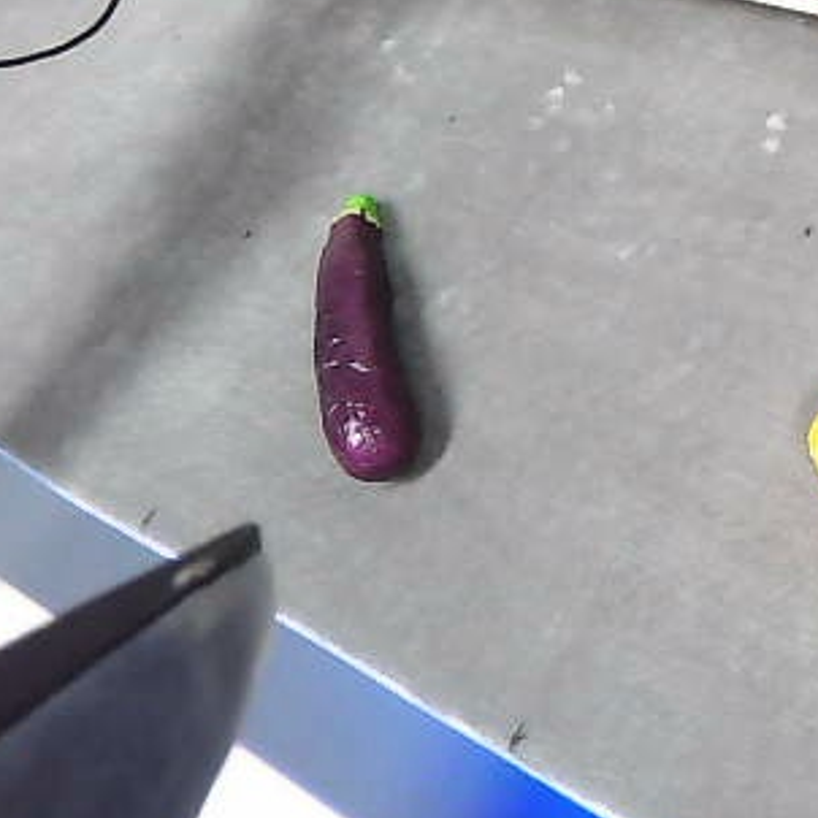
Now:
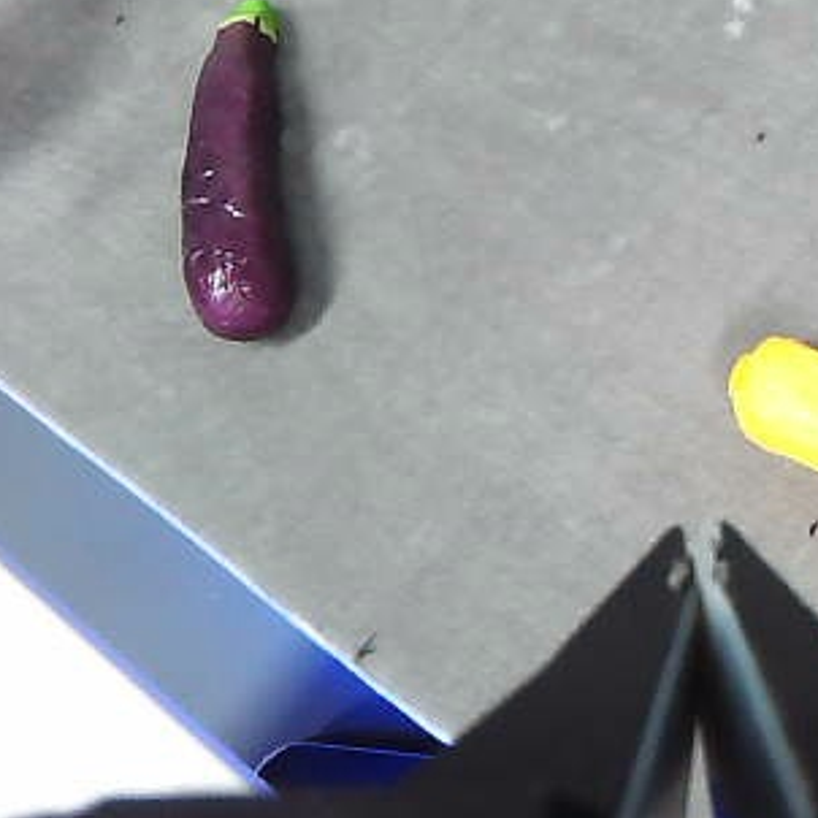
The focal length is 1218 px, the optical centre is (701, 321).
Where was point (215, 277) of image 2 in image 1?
[350, 425]
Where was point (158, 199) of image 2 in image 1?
[296, 375]
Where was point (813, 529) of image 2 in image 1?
out of view
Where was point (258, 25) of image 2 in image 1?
[364, 215]
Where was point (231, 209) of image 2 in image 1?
[358, 367]
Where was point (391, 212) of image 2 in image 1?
[494, 352]
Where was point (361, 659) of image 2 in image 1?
[514, 746]
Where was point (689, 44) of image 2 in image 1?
[733, 166]
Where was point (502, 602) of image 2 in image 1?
[634, 676]
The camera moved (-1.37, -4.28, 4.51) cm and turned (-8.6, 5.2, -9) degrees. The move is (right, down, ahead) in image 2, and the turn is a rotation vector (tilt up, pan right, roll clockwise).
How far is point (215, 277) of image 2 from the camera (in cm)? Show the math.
In image 1: (350, 425)
Lens distortion: small
Without the rotation = (350, 425) rotated by (8.6, -5.2, 9) degrees = (228, 176)
Parallax in y = 176 − 277 = -101 px
Pixels from centre = 176 − 321 = -145 px
Depth = (focal length × move down − pixels from centre × move ahead) / parallax = (1218 × (-4.28) − (-145) × 4.51) / (-101) = (-5213.04 − (-653.95)) / (-101) = -4559.09 / (-101) = 45.1 cm
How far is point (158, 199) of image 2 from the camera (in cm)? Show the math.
In image 1: (296, 375)
Lens distortion: small
Without the rotation = (296, 375) rotated by (8.6, -5.2, 9) degrees = (176, 115)
Parallax in y = 115 − 199 = -84 px
Pixels from centre = 115 − 321 = -206 px
Depth = (focal length × move down − pixels from centre × move ahead) / parallax = (1218 × (-4.28) − (-206) × 4.51) / (-84) = (-5213.04 − (-929.06)) / (-84) = -4283.98 / (-84) = 51.0 cm
